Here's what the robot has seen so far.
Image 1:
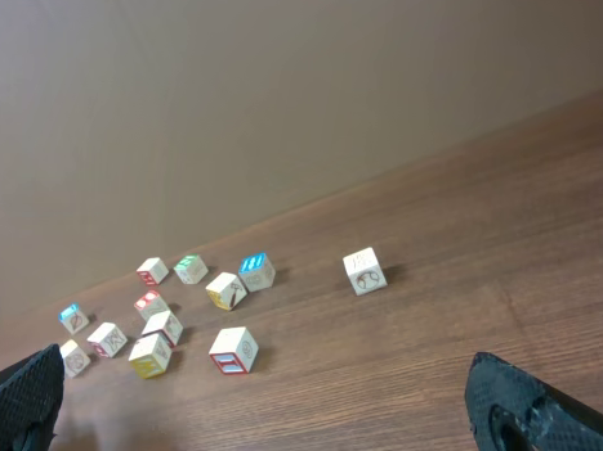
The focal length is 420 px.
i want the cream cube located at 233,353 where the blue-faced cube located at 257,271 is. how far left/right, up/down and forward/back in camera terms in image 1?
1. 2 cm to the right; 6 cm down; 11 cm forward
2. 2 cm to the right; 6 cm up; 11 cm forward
2.
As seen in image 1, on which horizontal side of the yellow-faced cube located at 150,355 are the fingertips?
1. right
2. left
1.
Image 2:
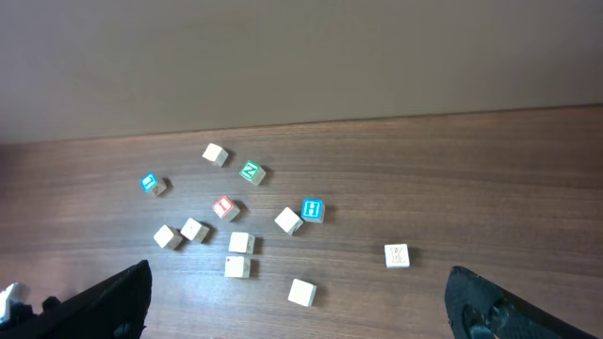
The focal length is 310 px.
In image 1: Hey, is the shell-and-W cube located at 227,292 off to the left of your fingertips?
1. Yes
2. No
1.
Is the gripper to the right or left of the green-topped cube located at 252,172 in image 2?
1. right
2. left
1.
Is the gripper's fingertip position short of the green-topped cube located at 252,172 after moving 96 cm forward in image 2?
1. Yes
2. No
2.
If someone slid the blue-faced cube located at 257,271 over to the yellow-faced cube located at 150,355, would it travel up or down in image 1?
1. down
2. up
1.
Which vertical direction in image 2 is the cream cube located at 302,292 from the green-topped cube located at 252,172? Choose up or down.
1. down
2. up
1.
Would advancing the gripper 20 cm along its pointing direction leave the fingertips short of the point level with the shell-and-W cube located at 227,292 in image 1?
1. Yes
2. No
1.
